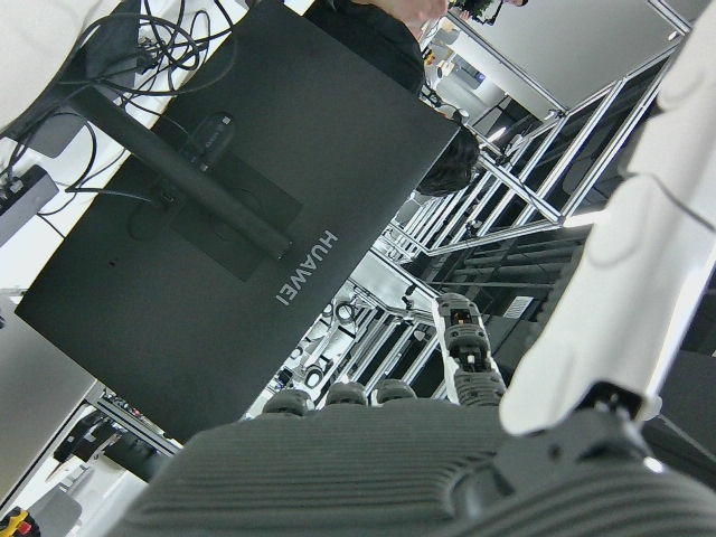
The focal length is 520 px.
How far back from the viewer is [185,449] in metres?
0.09

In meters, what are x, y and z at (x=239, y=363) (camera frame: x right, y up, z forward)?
(-0.145, -0.110, 0.631)

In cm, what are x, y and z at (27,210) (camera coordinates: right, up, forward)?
(-44.8, 8.3, 69.7)

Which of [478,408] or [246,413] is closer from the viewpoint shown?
[478,408]

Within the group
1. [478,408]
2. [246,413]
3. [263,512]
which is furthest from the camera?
[246,413]

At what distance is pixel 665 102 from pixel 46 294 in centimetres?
72.3

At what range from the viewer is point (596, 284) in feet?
0.27

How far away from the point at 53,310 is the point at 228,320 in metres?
0.23

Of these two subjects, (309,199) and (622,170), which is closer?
(622,170)

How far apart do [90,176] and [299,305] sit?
1.444 ft

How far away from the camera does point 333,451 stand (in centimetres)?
9.0

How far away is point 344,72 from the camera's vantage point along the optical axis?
26.39 inches

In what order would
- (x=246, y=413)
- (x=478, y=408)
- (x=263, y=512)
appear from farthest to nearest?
(x=246, y=413) → (x=478, y=408) → (x=263, y=512)

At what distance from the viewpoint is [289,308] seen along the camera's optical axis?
2.092 ft

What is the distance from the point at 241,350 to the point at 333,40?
1.366 feet

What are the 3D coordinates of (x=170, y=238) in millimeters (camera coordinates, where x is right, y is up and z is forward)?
(-234, 42, 644)

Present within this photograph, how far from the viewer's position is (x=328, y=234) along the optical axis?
64.7 cm

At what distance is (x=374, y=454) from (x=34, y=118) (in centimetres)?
62.7

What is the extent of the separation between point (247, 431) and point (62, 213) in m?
0.85

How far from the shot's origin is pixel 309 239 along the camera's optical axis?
0.65m

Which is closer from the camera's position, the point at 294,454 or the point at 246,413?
the point at 294,454

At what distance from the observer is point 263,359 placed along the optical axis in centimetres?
63.2

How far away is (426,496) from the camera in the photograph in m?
0.08
